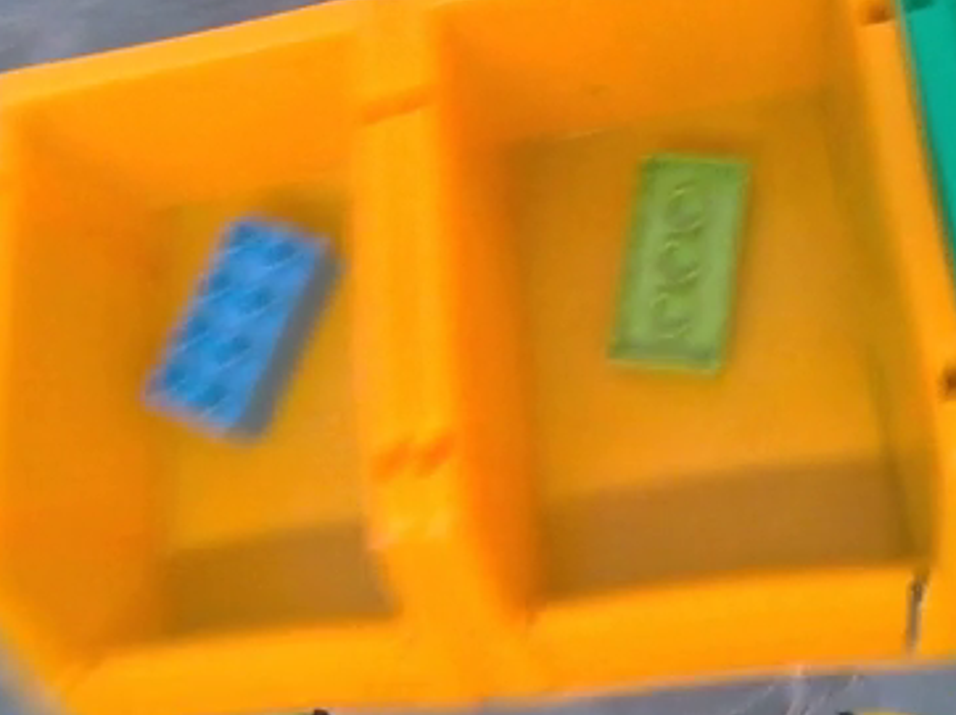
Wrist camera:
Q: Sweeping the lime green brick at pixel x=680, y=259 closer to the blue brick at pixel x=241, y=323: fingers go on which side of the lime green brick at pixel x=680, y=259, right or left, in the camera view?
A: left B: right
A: B
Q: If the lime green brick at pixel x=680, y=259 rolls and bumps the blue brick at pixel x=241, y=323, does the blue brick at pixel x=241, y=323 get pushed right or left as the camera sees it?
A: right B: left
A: B
